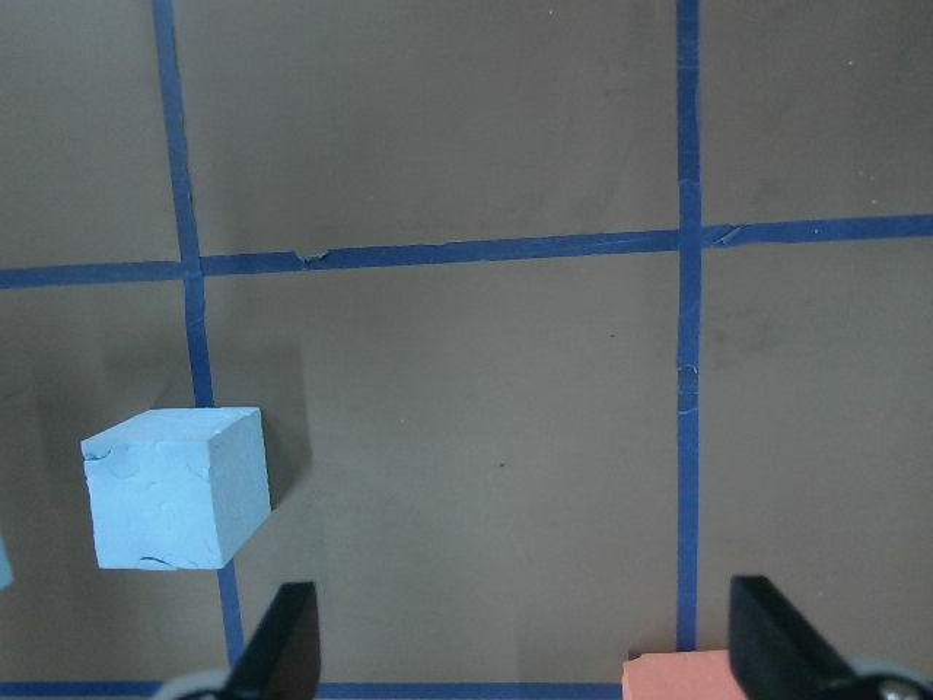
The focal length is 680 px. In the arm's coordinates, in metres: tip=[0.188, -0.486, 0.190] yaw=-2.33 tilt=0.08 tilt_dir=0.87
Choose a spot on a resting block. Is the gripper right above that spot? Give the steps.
Resting block: at (175, 489)
Where the gripper would land: (522, 422)
Gap right in the image ~ -0.154 m
Gap up in the image ~ -0.016 m
Image right, in the arm's axes = (cos(yaw), sin(yaw)) = (cos(-2.33), sin(-2.33)) = (-0.688, -0.725)
Image up, in the arm's axes = (-sin(yaw), cos(yaw)) = (0.725, -0.688)
Move = gap right * image right + gap up * image up = -0.154 * (-0.688, -0.725) + (-0.016) * (0.725, -0.688) = (0.094, 0.123) m
Target = tip + move = (0.188, -0.486) + (0.094, 0.123) = (0.282, -0.363) m
Length of the move = sqrt(0.094**2 + 0.123**2) = 0.155 m
Lined up (within 0.02 m)? 0.155 >= 0.02, so no
